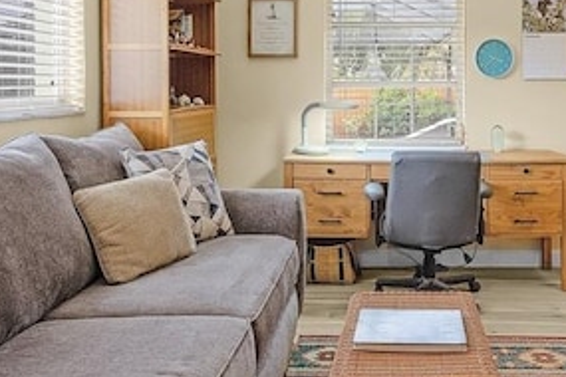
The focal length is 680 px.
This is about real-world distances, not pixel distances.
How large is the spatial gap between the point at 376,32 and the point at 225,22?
100 centimetres

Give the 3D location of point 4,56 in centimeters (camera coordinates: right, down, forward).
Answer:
(-108, -53, 287)

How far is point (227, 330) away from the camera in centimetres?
196

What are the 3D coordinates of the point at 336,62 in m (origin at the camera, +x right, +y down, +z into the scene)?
(0.36, -0.84, 4.48)

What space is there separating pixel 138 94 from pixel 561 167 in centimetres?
238

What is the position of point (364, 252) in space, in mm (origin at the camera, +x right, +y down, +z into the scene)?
(548, 419, 4507)

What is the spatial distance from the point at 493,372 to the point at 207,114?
9.40ft

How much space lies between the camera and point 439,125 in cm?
439

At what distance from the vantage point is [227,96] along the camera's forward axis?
15.1 ft

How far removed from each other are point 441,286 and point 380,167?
0.76 m

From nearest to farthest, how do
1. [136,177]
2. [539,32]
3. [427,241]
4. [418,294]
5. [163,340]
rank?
[163,340] → [418,294] → [136,177] → [427,241] → [539,32]

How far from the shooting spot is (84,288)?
2407 millimetres

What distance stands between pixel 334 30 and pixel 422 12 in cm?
60

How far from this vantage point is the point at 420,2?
434 cm

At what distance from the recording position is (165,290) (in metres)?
2.28

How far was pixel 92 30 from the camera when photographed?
349 cm

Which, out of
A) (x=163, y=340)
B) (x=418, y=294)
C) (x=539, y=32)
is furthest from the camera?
(x=539, y=32)

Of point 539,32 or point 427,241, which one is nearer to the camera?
point 427,241

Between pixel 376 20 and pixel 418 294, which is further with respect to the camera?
pixel 376 20

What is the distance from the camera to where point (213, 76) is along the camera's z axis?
4.42m

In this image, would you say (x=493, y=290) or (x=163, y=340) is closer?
(x=163, y=340)

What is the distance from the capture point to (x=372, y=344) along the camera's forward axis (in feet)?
6.27

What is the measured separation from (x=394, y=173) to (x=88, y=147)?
4.90 feet
